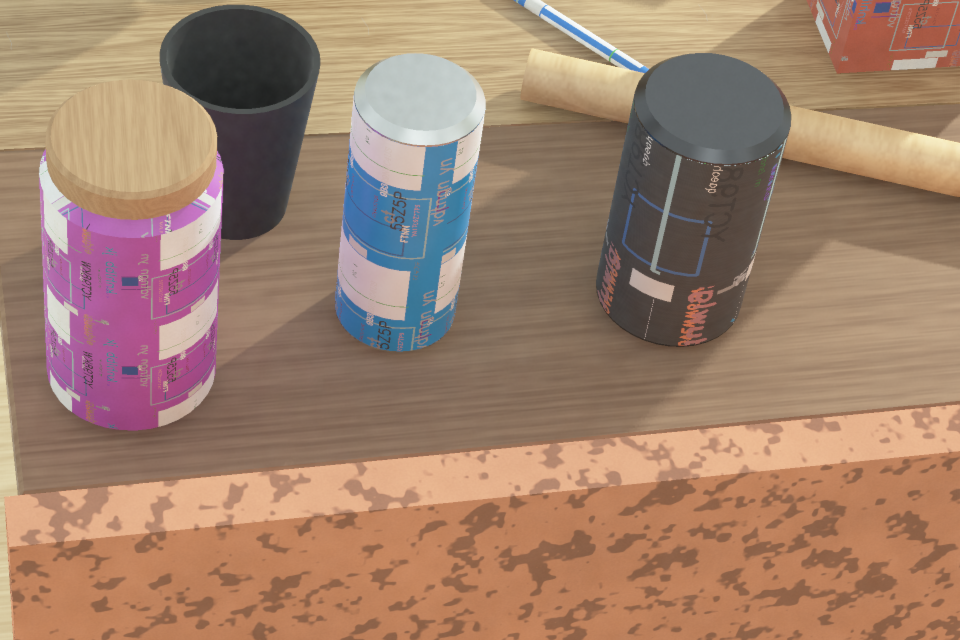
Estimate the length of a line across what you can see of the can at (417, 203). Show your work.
Actual size: about 5.2 cm
Edges: (344, 196), (469, 209)
Size in pixels = sqrt((469 - 344)^2 + (209 - 196)^2) = 126 px
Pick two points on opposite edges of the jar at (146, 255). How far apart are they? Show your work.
Actual size: about 6.9 cm
Edges: (42, 255), (219, 255)
Size in pixels = 219 - 42 = 177 px
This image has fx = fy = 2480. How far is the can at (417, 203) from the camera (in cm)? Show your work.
Depth = focal length * actual size / size in pixels = 2480 * 5.2 / 126 = 102.3 cm
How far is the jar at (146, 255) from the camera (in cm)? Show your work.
Depth = focal length * actual size / size in pixels = 2480 * 6.9 / 177 = 96.7 cm
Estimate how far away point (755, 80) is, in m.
1.04
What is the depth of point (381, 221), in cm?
101.6
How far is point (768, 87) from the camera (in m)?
1.04
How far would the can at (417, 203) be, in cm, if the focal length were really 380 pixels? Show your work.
Depth = focal length * actual size / size in pixels = 380 * 5.2 / 126 = 15.7 cm
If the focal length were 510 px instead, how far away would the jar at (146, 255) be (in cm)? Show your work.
Depth = focal length * actual size / size in pixels = 510 * 6.9 / 177 = 19.9 cm
